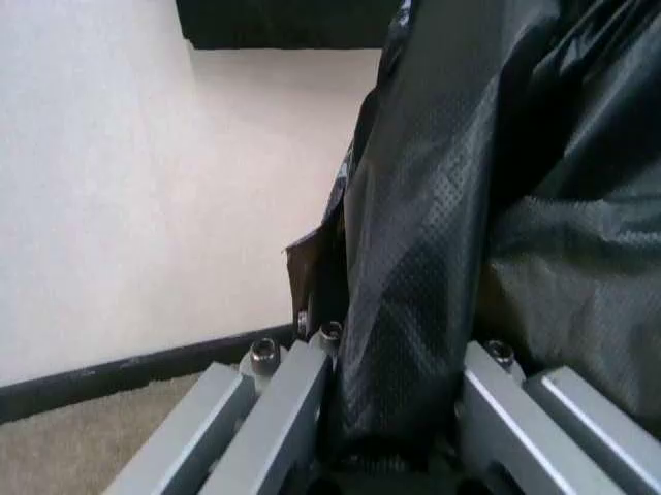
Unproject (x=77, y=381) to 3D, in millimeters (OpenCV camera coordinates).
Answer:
(-380, 148, 497)

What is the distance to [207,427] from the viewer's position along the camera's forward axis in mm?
67

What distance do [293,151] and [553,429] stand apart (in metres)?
0.378

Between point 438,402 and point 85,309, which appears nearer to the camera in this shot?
point 438,402

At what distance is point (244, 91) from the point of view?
361 mm

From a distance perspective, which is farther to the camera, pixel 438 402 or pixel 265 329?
pixel 265 329

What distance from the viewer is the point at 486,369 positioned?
3.09 inches

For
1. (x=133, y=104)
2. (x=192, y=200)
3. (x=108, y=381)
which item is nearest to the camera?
(x=133, y=104)

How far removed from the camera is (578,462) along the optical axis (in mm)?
59

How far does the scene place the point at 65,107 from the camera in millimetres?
323

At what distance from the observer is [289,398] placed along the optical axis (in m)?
0.073

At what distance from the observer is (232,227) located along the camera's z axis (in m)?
0.445

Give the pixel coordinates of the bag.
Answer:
(465, 207)

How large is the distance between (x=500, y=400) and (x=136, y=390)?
600 millimetres

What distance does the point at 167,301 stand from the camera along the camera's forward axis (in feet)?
1.558

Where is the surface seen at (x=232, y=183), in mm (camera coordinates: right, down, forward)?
(-119, -62, 413)

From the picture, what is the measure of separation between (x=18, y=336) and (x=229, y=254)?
0.286m
